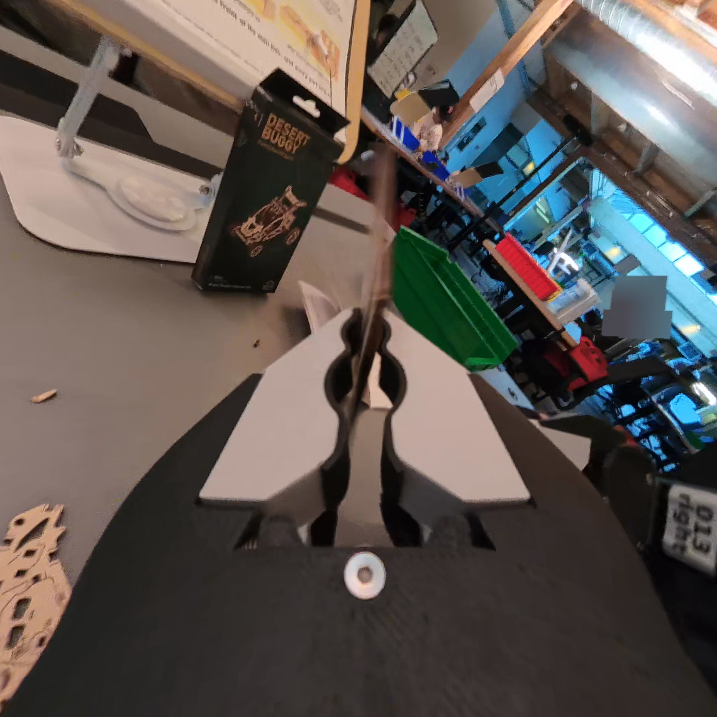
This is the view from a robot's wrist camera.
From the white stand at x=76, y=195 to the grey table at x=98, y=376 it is 19.2cm.
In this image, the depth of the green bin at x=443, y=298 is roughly 57.7cm.
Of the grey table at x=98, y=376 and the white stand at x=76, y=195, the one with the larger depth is the white stand.
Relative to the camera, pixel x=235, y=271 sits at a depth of 34.5cm.
